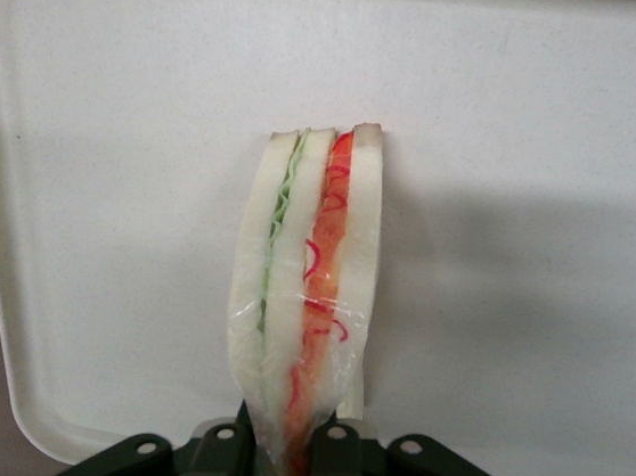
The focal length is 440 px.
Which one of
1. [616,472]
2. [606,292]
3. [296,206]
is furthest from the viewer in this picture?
[616,472]

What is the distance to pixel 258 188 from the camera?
0.173m

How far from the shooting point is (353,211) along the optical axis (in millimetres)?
156

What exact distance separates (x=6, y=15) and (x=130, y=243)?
0.113m

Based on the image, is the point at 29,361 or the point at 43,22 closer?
the point at 43,22

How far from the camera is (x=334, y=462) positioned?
99 mm

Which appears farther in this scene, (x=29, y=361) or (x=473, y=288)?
(x=29, y=361)

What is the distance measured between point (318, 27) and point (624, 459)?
0.250m

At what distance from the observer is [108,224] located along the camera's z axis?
225 millimetres

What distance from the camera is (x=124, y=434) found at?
26.0 cm

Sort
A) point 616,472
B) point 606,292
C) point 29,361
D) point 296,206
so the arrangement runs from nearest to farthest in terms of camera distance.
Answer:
point 296,206 → point 606,292 → point 616,472 → point 29,361

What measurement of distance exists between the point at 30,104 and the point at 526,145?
8.92 inches

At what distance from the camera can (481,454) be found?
0.732 feet

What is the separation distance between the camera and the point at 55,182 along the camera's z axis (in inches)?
8.81

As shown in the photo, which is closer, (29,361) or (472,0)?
(472,0)

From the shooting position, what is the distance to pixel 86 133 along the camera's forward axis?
0.703 ft

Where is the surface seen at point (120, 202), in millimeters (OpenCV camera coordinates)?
(-97, -18, 221)

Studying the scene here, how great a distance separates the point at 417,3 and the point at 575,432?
0.211 m

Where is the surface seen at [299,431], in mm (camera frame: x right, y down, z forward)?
(-5, 52, 117)

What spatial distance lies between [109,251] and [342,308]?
0.485ft

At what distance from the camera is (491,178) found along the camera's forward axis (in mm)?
187

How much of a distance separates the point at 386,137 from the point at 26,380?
0.246 m

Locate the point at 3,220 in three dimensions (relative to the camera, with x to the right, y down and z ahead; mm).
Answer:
(-162, -9, 231)
